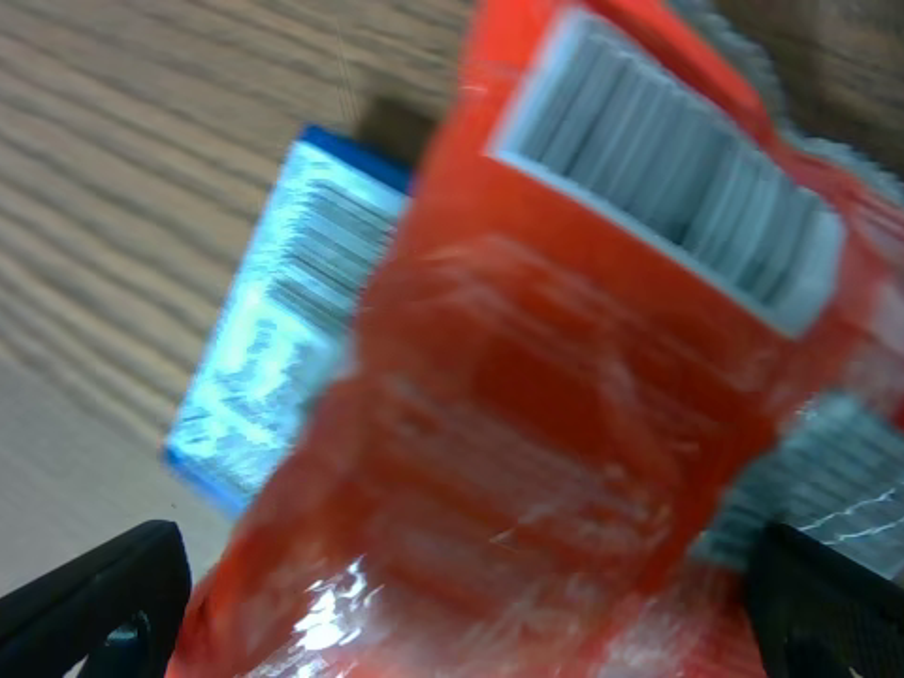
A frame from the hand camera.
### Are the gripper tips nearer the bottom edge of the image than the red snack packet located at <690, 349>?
Yes.

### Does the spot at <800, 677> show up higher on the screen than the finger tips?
No.

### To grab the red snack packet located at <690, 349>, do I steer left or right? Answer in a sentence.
To center on the red snack packet located at <690, 349>, the arm must translate right.

